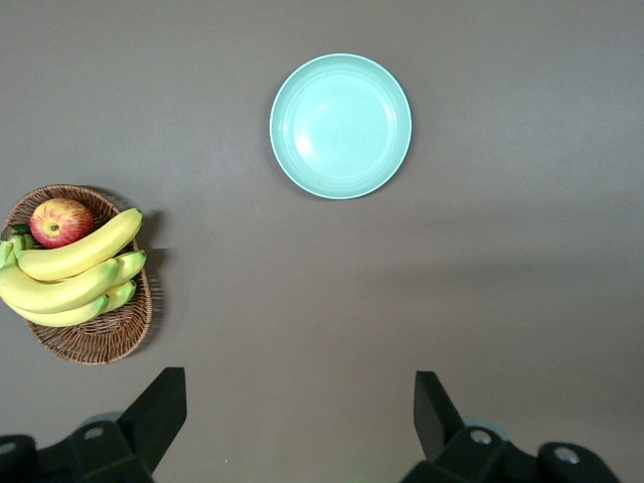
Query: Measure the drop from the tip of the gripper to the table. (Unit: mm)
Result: The drop is 439 millimeters.
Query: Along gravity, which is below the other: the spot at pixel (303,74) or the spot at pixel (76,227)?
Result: The spot at pixel (303,74) is lower.
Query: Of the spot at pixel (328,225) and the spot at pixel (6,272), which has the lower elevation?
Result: It's the spot at pixel (328,225).
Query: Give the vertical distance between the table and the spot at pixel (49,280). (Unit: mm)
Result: It's 86 millimeters up.
